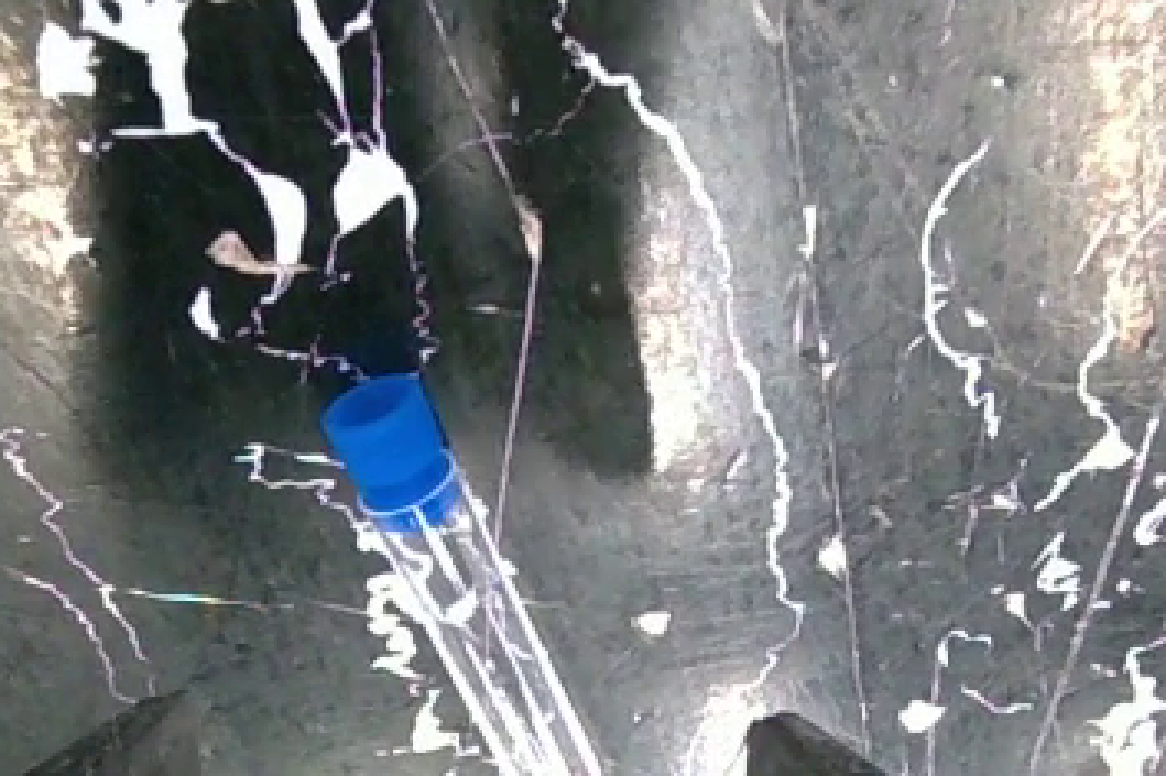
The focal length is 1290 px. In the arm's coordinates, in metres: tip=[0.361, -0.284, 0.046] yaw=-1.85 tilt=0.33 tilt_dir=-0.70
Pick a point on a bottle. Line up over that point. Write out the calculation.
Bottle: at (384, 434)
Going straight down, the gripper lands at: (451, 582)
Gap right in the picture ≈ -0.009 m
Gap up in the picture ≈ 0.029 m
Picture right, in the arm's axes = (cos(yaw), sin(yaw)) = (cos(-1.85), sin(-1.85)) = (-0.276, -0.961)
Picture up, in the arm's axes = (-sin(yaw), cos(yaw)) = (0.961, -0.276)
Move = gap right × picture right + gap up × picture up = -0.009 × (-0.276, -0.961) + 0.029 × (0.961, -0.276) = (0.030, 0.001) m
New position = tip + move = (0.361, -0.284) + (0.030, 0.001) = (0.391, -0.283) m
Distance to move = √(0.030² + 0.001²) = 0.030 m
Lined up before the move (within 0.02 m)? 0.030 ≥ 0.02, so no
